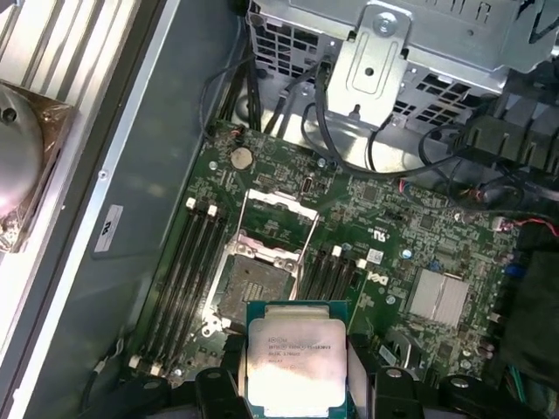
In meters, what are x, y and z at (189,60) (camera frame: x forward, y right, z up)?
(0.232, -0.059, 0.103)

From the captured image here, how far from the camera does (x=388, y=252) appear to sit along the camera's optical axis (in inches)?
12.50

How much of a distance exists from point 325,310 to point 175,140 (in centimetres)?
17.4

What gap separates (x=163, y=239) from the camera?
1.030 feet

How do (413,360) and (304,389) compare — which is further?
(413,360)

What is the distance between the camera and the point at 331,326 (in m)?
0.15

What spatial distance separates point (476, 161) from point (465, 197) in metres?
0.05

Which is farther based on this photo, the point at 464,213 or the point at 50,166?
the point at 50,166

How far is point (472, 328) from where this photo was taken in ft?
1.02

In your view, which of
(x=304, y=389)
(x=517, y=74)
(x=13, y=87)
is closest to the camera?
(x=304, y=389)

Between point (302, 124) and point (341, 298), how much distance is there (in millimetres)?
167

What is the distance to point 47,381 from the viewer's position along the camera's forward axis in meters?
0.21

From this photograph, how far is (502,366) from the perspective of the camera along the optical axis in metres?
0.29

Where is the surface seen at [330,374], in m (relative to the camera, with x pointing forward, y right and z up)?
(0.150, 0.023, -0.070)

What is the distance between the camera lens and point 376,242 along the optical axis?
31.8 cm

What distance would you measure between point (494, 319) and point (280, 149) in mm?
248

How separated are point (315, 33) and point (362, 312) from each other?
23.5 cm

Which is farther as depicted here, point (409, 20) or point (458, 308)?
point (458, 308)

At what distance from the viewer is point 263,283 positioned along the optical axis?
313 millimetres

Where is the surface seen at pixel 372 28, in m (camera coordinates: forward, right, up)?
(0.246, 0.068, 0.132)

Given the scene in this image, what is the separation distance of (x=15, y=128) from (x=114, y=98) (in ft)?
0.68

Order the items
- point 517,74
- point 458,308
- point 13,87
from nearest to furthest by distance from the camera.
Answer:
1. point 517,74
2. point 458,308
3. point 13,87

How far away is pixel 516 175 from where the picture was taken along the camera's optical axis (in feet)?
0.82
